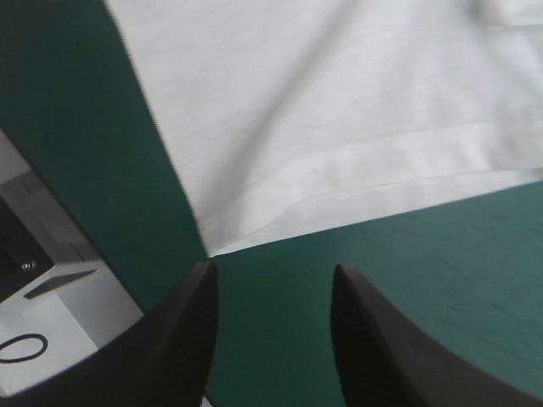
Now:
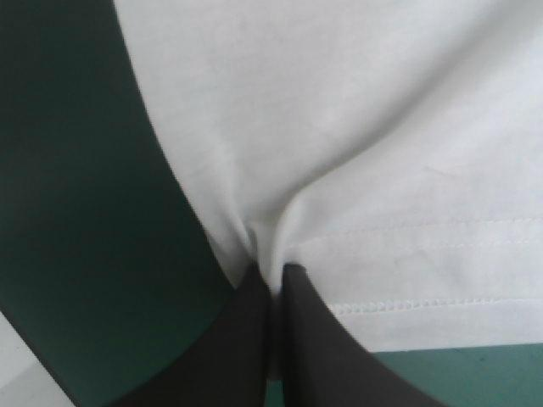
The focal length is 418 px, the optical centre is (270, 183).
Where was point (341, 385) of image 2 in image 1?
on the gripper
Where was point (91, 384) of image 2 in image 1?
[135, 281]
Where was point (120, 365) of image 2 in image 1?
[149, 265]
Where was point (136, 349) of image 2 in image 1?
[156, 254]
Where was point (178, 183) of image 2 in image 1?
[166, 159]
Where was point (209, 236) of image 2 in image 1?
[184, 183]
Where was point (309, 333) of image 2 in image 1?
on the gripper
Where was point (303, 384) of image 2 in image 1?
on the gripper
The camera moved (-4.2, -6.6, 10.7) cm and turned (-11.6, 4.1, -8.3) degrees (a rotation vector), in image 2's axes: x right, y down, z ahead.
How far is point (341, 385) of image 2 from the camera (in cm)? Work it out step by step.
Same point in image 1: it moves with the camera, so can't triangulate
Depth by eye ≈ 6.5 cm
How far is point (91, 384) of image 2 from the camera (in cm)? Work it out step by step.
Same point in image 1: (135, 281)
Lens distortion: small
Without the rotation = (135, 281) rotated by (11.6, -4.1, 8.3) degrees = (98, 174)
Shift in y = 174 − 384 = -210 px
Pixels from centre = 174 − 183 = -9 px
Depth = (focal length × move down − pixels from centre × move ahead) ÷ shift = (418 × (-6.6) − (-9) × 10.7) ÷ (-210) = (-2758.8 − (-96.3)) ÷ (-210) = -2662.5 ÷ (-210) = 12.7 cm
